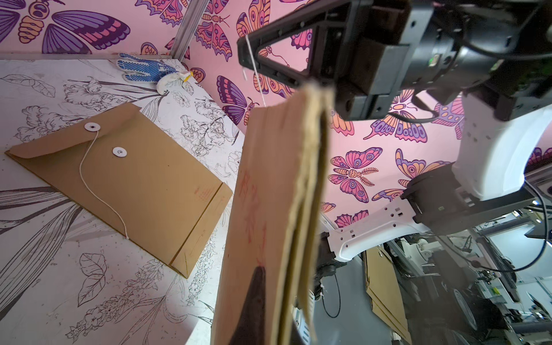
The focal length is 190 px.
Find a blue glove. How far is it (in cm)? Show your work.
Pixel: (146, 71)
Edge pixels: (143, 82), (148, 60)
Apparent size = √((148 - 143)² + (82 - 60)²) = 23 px
Physical size ≈ 6.8 cm
Depth = focal length · physical size / apparent size = 190 · 6.8 / 23 = 56.2 cm
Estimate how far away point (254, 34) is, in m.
0.141
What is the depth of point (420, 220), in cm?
35.4
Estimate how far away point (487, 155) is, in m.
0.241
